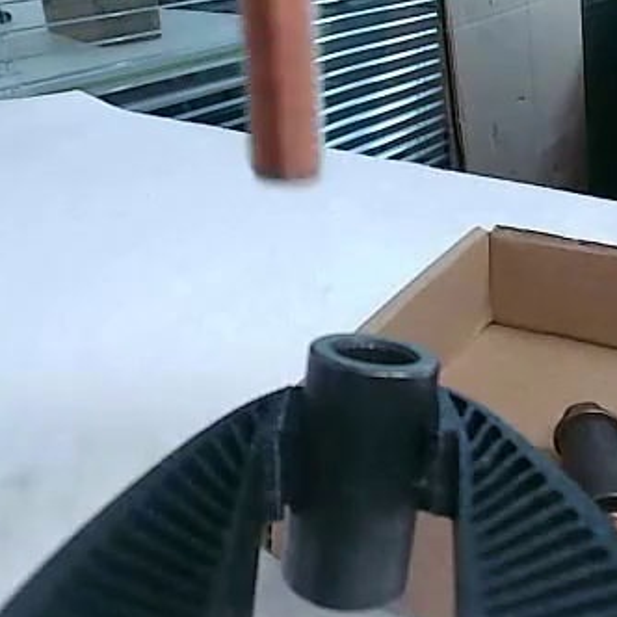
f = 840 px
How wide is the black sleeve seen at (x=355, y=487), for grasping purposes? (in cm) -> roughly 2.1cm
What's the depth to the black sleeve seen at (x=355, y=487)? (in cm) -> 11.8cm from the camera.
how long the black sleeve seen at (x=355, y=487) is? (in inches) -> Estimated 1.6in.
